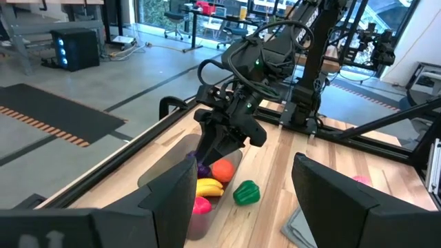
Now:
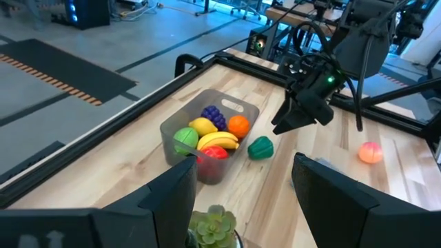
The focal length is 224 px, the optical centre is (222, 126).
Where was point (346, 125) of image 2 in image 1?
[333, 157]
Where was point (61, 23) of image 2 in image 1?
[51, 67]
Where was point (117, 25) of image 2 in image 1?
[107, 65]
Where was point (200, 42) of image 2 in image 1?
[188, 77]
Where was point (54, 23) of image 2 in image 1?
[43, 67]
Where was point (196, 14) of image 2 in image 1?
[183, 50]
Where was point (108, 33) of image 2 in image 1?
[97, 73]
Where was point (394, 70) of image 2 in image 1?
[376, 92]
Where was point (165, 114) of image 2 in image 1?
[147, 161]
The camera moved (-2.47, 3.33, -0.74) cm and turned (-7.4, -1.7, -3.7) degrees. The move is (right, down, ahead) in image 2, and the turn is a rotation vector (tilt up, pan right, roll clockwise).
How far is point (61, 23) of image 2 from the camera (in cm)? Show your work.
In image 1: (51, 67)
Lens distortion: small
Without the rotation = (51, 67) rotated by (7.4, 1.7, 3.7) degrees = (59, 25)
Parallax in x = 59 - 61 = -2 px, too small to triangulate
Estimated depth ≈ 306.4 cm
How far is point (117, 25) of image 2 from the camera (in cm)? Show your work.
In image 1: (107, 65)
Lens distortion: small
Without the rotation = (107, 65) rotated by (7.4, 1.7, 3.7) degrees = (115, 26)
Parallax in x = 115 - 117 = -2 px, too small to triangulate
Estimated depth ≈ 337.9 cm
